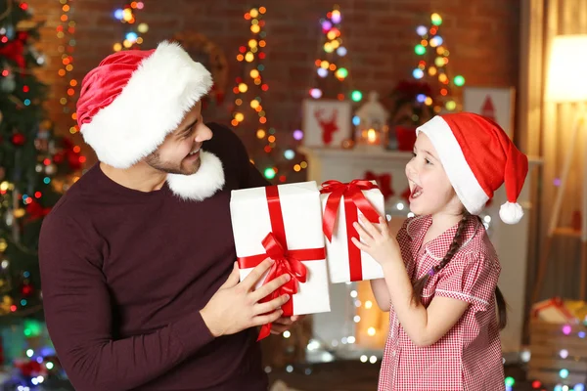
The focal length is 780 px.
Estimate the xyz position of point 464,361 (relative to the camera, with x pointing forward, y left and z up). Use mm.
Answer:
(1762, -388, -377)

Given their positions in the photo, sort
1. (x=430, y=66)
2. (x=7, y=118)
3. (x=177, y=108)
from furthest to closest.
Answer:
(x=430, y=66), (x=7, y=118), (x=177, y=108)

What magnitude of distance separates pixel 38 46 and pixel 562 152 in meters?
3.40

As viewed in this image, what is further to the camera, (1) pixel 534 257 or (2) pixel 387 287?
(1) pixel 534 257

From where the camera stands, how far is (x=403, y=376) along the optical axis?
1.79 m

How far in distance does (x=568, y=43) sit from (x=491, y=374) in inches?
123

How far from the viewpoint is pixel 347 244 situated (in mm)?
1742

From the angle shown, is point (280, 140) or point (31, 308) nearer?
point (31, 308)

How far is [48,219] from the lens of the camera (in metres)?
1.78

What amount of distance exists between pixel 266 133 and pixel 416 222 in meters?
3.14

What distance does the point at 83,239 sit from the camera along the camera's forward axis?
1753mm

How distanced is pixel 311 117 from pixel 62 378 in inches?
78.4

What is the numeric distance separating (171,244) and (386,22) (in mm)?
3562

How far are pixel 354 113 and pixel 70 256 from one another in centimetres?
323

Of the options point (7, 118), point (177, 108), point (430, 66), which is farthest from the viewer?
point (430, 66)

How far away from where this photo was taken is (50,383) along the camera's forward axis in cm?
378

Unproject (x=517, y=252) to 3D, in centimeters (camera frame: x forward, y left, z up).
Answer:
(450, -130, -33)

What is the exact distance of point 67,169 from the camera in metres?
4.09

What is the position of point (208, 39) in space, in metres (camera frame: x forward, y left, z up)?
(4.96, 0.54, 1.00)

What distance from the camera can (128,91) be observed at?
1.74 m

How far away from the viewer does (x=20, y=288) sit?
12.8 ft

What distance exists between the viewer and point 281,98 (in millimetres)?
5059

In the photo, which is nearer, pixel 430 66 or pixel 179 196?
pixel 179 196
